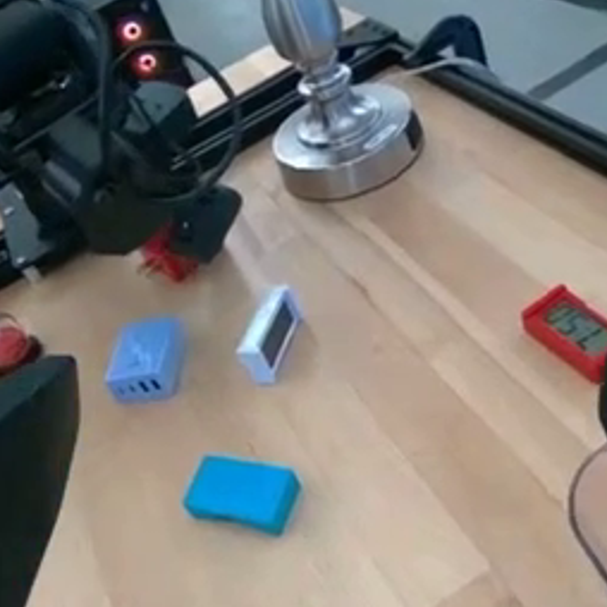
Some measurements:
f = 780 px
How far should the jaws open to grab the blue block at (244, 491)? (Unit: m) 0.034m
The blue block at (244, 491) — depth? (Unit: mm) 448mm
